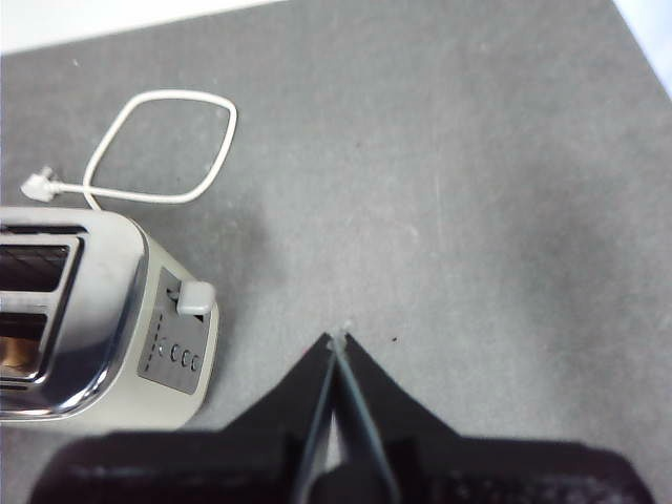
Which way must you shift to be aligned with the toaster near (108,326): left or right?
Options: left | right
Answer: left
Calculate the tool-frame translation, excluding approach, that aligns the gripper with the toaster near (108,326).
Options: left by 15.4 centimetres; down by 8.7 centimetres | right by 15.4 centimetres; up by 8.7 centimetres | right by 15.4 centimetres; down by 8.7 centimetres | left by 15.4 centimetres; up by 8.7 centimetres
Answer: left by 15.4 centimetres; down by 8.7 centimetres
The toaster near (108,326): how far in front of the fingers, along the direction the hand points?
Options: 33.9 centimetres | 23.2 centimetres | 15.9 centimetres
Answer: 15.9 centimetres
